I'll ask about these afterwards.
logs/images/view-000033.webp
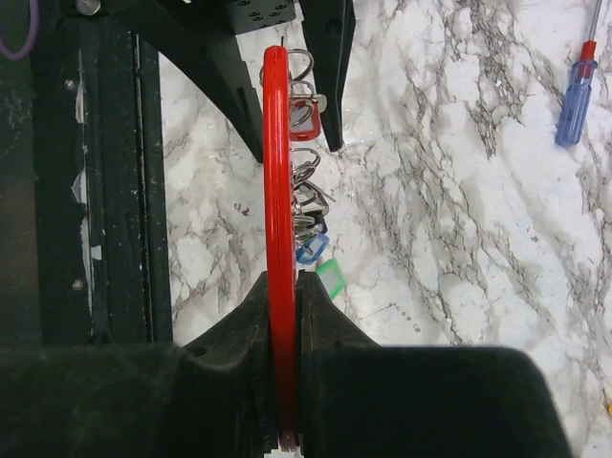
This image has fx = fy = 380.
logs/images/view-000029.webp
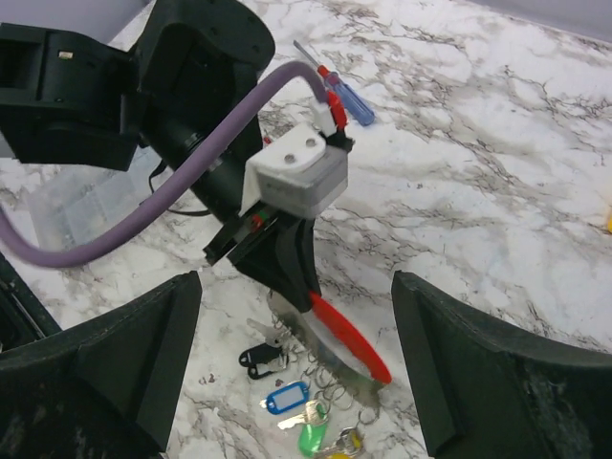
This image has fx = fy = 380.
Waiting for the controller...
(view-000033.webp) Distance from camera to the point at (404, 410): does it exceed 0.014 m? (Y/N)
Y
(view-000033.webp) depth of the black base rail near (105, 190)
0.439 m
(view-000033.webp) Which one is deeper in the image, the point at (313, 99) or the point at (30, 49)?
The point at (30, 49)
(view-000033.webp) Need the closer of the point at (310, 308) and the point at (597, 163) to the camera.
The point at (310, 308)
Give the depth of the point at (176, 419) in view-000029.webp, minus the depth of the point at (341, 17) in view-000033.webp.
0.254 m
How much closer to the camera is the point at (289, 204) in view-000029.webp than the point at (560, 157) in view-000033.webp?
0.211 m
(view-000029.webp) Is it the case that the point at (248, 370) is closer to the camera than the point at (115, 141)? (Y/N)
N
